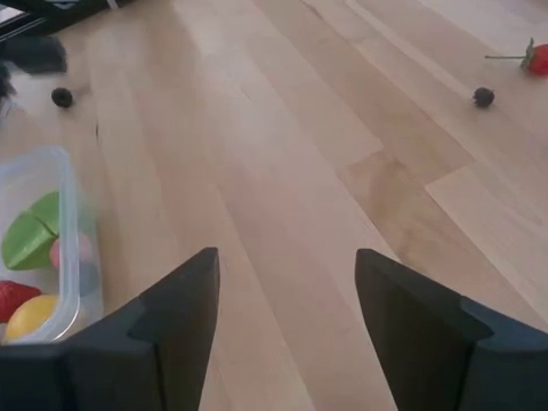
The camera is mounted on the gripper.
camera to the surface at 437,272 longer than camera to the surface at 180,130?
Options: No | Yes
No
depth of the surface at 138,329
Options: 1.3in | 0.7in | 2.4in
2.4in
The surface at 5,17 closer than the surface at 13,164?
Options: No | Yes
No
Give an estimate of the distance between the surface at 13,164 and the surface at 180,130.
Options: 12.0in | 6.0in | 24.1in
6.0in
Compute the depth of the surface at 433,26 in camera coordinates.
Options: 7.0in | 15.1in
15.1in
